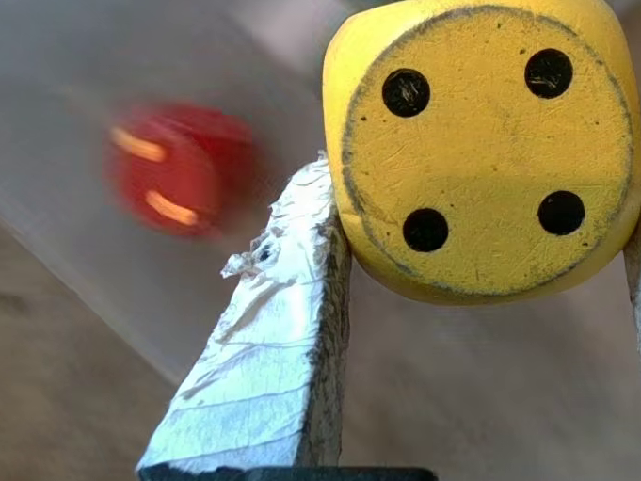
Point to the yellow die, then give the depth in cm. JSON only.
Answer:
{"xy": [486, 141], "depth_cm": 10.1}

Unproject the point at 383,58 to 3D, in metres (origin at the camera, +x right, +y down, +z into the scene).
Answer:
(0.011, -0.030, 0.100)

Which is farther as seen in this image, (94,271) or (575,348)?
(94,271)

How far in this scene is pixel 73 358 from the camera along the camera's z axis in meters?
0.405

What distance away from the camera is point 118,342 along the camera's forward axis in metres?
0.390

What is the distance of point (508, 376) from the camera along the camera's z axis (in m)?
0.308

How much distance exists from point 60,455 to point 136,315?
12.1 centimetres

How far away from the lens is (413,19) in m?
0.100

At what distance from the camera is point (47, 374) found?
0.416 metres

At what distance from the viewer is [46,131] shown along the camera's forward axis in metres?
0.371

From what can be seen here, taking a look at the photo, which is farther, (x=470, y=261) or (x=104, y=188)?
(x=104, y=188)

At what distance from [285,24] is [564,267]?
0.239m

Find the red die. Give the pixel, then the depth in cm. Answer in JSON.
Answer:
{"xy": [178, 166], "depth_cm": 28.3}

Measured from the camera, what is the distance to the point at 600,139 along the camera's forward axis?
9.7 cm

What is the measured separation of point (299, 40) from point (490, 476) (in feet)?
0.826

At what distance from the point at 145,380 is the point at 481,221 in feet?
1.068

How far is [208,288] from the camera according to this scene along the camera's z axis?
35.8 cm

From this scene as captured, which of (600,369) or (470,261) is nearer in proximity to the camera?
(470,261)

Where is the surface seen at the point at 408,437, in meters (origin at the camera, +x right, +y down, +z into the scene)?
(0.049, 0.109, 0.337)
